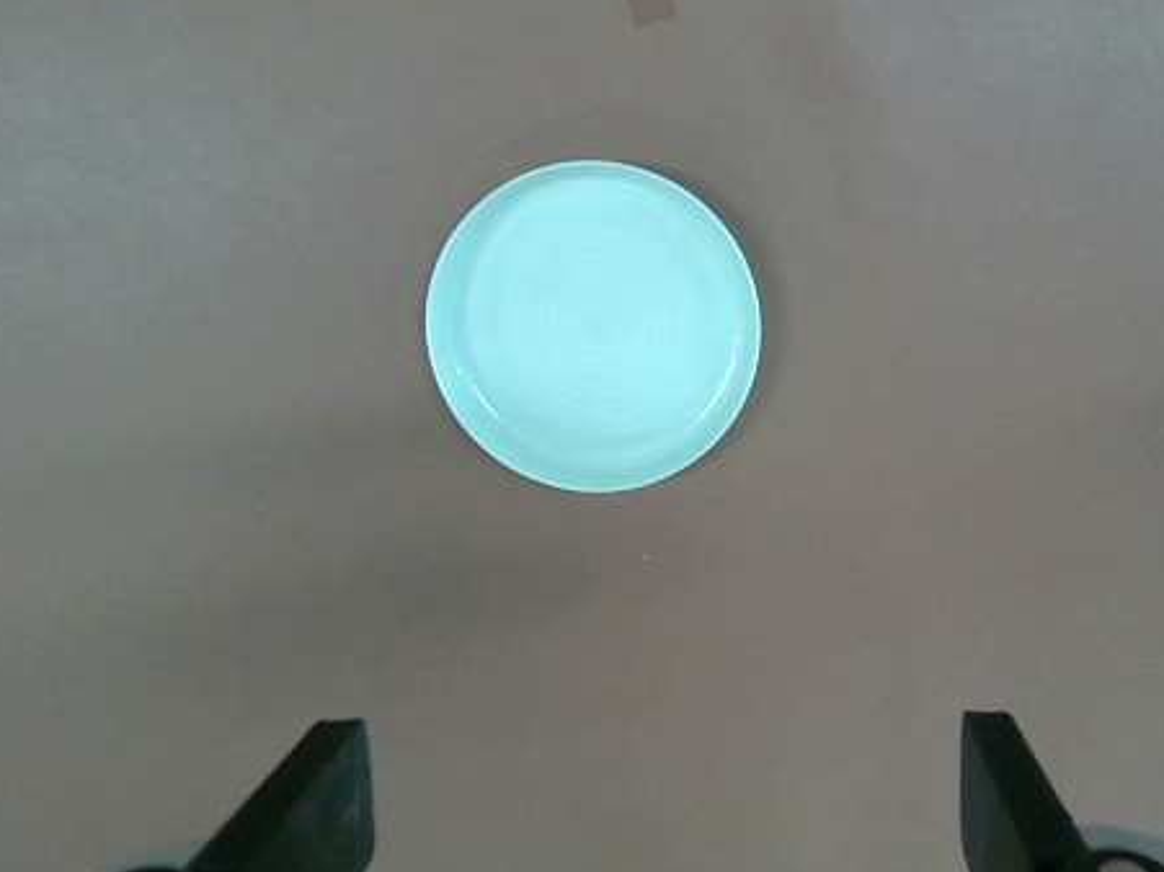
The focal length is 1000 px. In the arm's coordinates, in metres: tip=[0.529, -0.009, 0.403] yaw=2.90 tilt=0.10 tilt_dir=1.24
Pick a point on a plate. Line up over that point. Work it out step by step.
Plate: at (589, 292)
Spot straight below the gripper: (721, 334)
Error right in the image ≈ -0.073 m
Error up in the image ≈ 0.025 m
Image right, in the arm's axes = (cos(yaw), sin(yaw)) = (cos(2.90), sin(2.90)) = (-0.971, 0.239)
Image up, in the arm's axes = (-sin(yaw), cos(yaw)) = (-0.239, -0.971)
Move = error right * image right + error up * image up = -0.073 * (-0.971, 0.239) + 0.025 * (-0.239, -0.971) = (0.065, -0.042) m
Goal = tip + move = (0.529, -0.009) + (0.065, -0.042) = (0.594, -0.051) m
Distance to move = sqrt(0.065^2 + (-0.042)^2) = 0.077 m
Lined up to begin with (within 0.02 m)? 0.077 >= 0.02, so no
